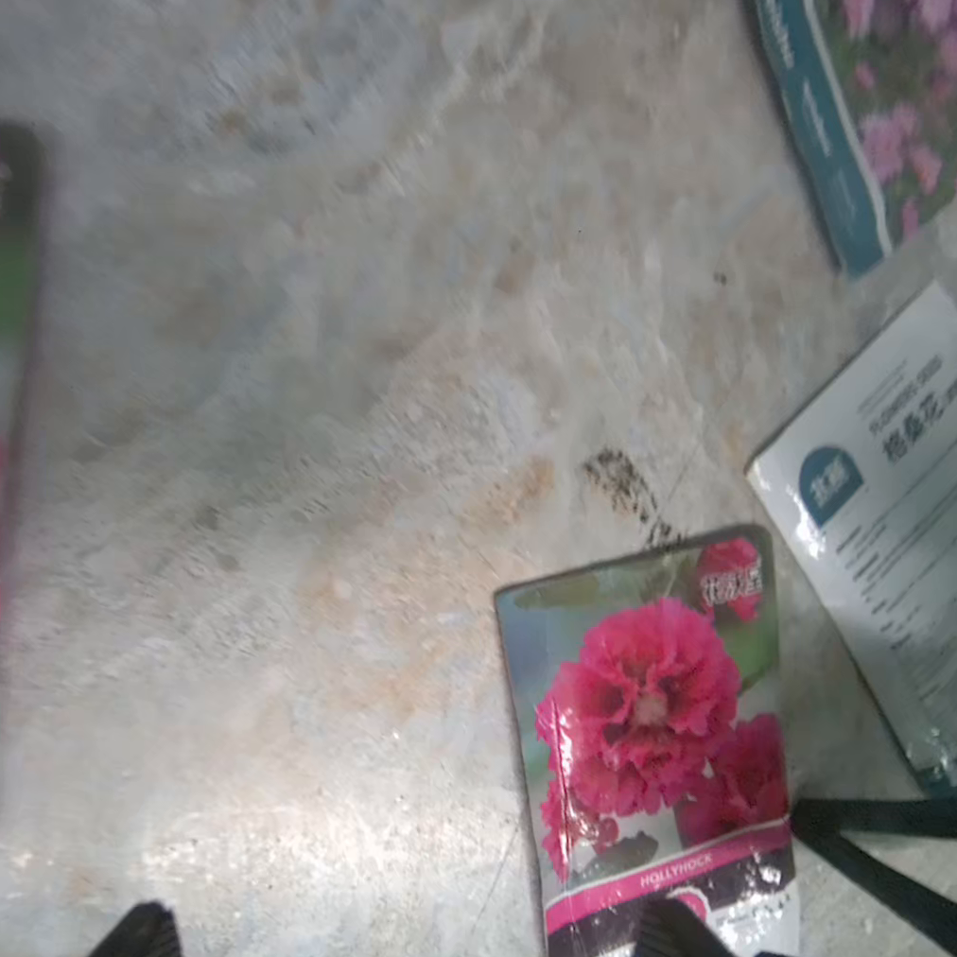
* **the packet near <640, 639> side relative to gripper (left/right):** right
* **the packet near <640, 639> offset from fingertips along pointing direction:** 0.125 meters
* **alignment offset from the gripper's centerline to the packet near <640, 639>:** right 0.082 meters, down 0.035 meters
